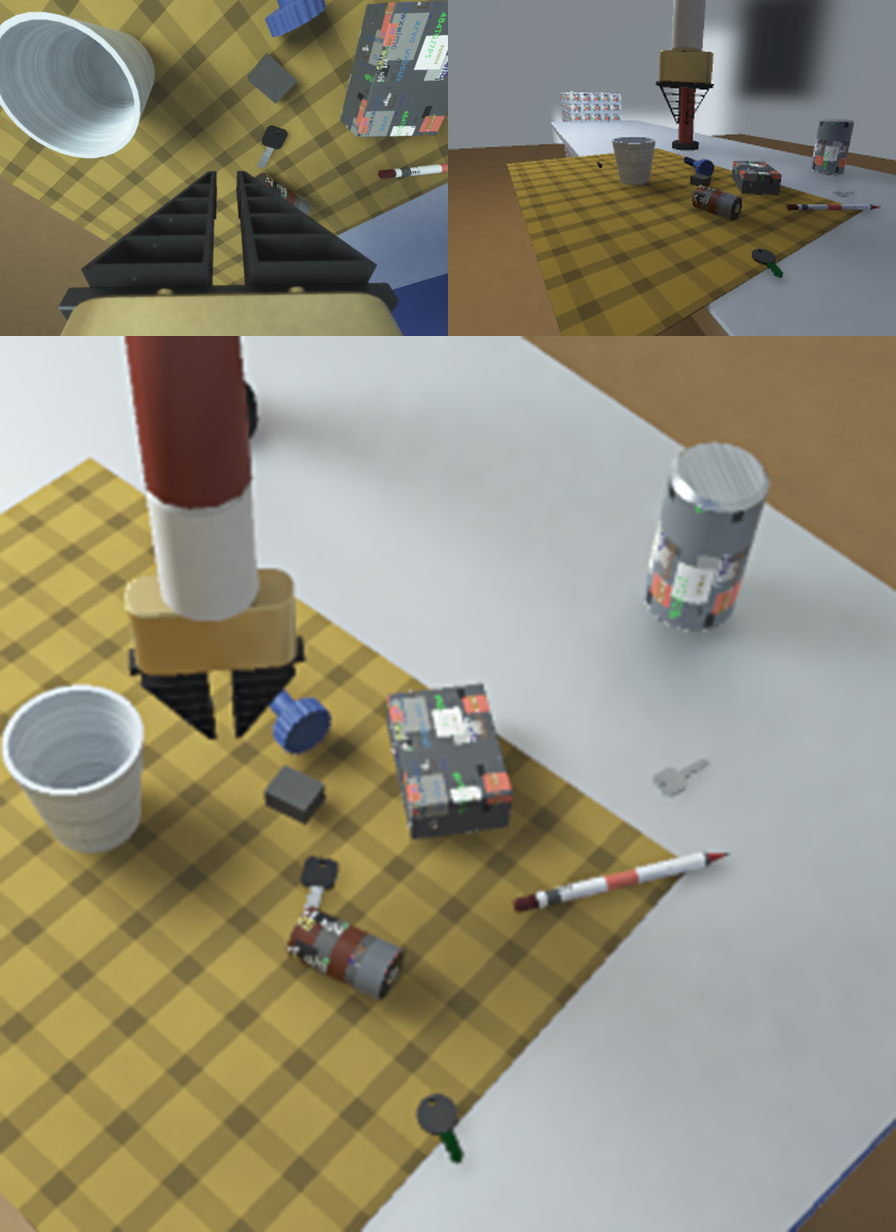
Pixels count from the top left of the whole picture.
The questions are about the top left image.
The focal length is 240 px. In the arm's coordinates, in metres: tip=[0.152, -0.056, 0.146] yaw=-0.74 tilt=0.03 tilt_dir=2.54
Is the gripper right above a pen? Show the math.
Pen: at (421, 170)
Going straight down, the gripper lands at: (227, 107)
Gap right in the image ≈ 0.200 m
Gap up in the image ≈ -0.063 m
Image right, in the arm's axes = (cos(yaw), sin(yaw)) = (cos(-0.74), sin(-0.74)) = (0.738, -0.674)
Image up, in the arm's axes = (-sin(yaw), cos(yaw)) = (0.674, 0.738)
Move = gap right × image right + gap up × image up = 0.200 × (0.738, -0.674) + (-0.063) × (0.674, 0.738) = (0.105, -0.181) m
Target = tip + move = (0.152, -0.056) + (0.105, -0.181) = (0.257, -0.237) m
Distance to move = √(0.105² + (-0.181)²) = 0.209 m
Lined up (within 0.02 m)? 0.209 ≥ 0.02, so no
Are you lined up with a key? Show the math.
Key: at (272, 142)
Going straight down, the gripper lands at: (227, 107)
Gap right in the image ≈ 0.044 m
Gap up in the image ≈ -0.035 m
Image right, in the arm's axes = (cos(yaw), sin(yaw)) = (cos(-0.74), sin(-0.74)) = (0.738, -0.674)
Image up, in the arm's axes = (-sin(yaw), cos(yaw)) = (0.674, 0.738)
Move = gap right × image right + gap up × image up = 0.044 × (0.738, -0.674) + (-0.035) × (0.674, 0.738) = (0.009, -0.055) m
Target = tip + move = (0.152, -0.056) + (0.009, -0.055) = (0.161, -0.111) m
Distance to move = √(0.009² + (-0.055)²) = 0.056 m
Lined up (within 0.02 m)? 0.056 ≥ 0.02, so no
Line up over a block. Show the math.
Block: at (271, 79)
Going straight down, the gripper lands at: (227, 107)
Gap right in the image ≈ 0.035 m
Gap up in the image ≈ 0.030 m
Image right, in the arm's axes = (cos(yaw), sin(yaw)) = (cos(-0.74), sin(-0.74)) = (0.738, -0.674)
Image up, in the arm's axes = (-sin(yaw), cos(yaw)) = (0.674, 0.738)
Move = gap right × image right + gap up × image up = 0.035 × (0.738, -0.674) + 0.030 × (0.674, 0.738) = (0.046, -0.001) m
Target = tip + move = (0.152, -0.056) + (0.046, -0.001) = (0.198, -0.057) m
Distance to move = √(0.046² + (-0.001)²) = 0.046 m
Lined up before moving (within 0.02 m)? 0.046 ≥ 0.02, so no
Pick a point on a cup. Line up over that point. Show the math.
Cup: at (70, 82)
Going straight down, the gripper lands at: (227, 107)
Gap right in the image ≈ -0.118 m
Gap up in the image ≈ 0.029 m
Image right, in the arm's axes = (cos(yaw), sin(yaw)) = (cos(-0.74), sin(-0.74)) = (0.738, -0.674)
Image up, in the arm's axes = (-sin(yaw), cos(yaw)) = (0.674, 0.738)
Move = gap right × image right + gap up × image up = -0.118 × (0.738, -0.674) + 0.029 × (0.674, 0.738) = (-0.068, 0.101) m
Target = tip + move = (0.152, -0.056) + (-0.068, 0.101) = (0.084, 0.045) m
Distance to move = √((-0.068)² + 0.101²) = 0.122 m
Lined up before moving (within 0.02 m)? 0.122 ≥ 0.02, so no
